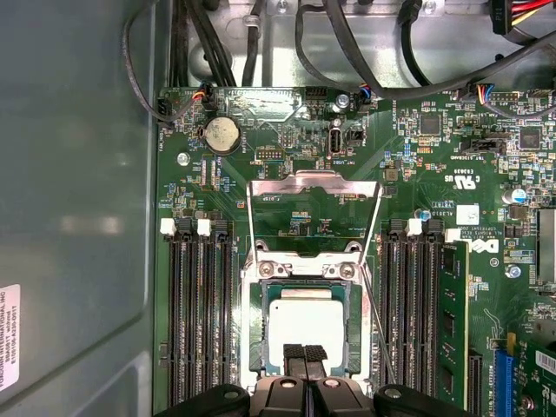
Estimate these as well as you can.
1. what depth is point (89, 155) at
Measure in mm.
142
2. I want to know how far point (246, 255) is from the camera. Measure in mm.
204
3. What's nearer the camera in this picture, the cpu cover at (313, 184) or point (421, 59)?
cpu cover at (313, 184)
4. distance from camera to point (188, 367) (mm)?
202
